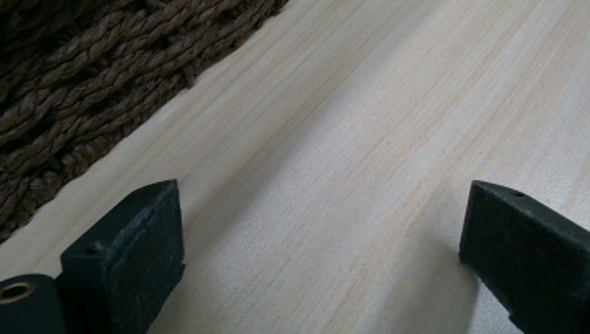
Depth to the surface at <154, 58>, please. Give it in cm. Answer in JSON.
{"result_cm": 11.2}

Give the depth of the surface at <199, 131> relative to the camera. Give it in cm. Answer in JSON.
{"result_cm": 12.3}

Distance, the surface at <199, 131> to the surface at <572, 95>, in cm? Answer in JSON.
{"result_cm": 13.7}

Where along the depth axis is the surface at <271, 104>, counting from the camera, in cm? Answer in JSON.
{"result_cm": 12.9}

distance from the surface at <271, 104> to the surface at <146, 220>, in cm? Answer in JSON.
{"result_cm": 7.1}

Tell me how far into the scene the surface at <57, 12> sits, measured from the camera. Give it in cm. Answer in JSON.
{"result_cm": 8.5}

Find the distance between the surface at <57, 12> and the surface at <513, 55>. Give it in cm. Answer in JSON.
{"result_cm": 15.5}

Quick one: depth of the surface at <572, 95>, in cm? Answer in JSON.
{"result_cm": 13.4}

